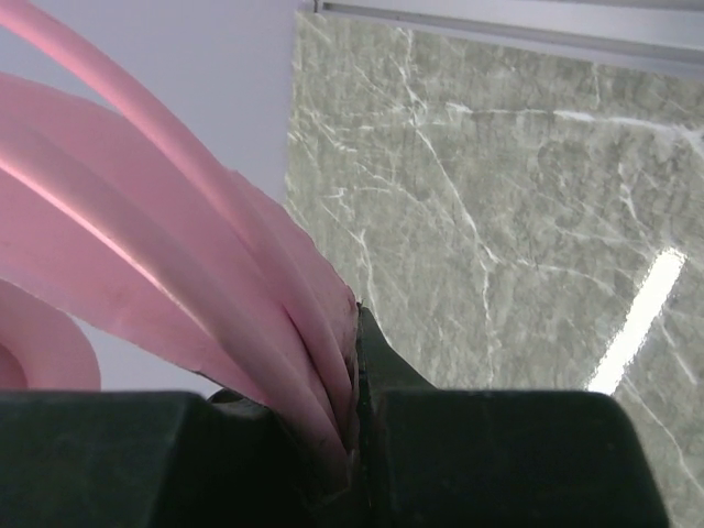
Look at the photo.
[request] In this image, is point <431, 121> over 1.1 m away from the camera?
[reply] No
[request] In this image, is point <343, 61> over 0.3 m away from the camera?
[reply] Yes
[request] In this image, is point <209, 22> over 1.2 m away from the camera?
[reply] No
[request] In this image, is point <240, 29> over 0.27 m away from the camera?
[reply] Yes
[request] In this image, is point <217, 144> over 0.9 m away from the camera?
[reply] No
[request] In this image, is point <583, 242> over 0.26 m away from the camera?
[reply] Yes
